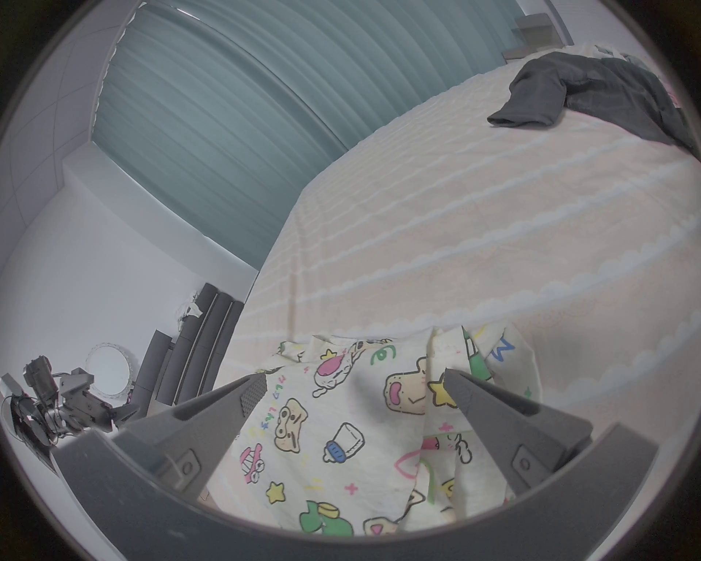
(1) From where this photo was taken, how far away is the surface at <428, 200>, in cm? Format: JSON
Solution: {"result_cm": 26.6}
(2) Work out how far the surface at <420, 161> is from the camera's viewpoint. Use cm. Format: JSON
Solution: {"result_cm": 35.2}
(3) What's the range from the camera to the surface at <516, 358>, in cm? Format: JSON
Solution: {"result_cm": 9.2}
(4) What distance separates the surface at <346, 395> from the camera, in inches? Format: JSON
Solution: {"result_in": 5.0}
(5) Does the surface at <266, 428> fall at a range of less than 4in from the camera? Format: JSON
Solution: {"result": false}
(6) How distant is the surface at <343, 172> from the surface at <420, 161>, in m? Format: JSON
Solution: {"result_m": 0.446}
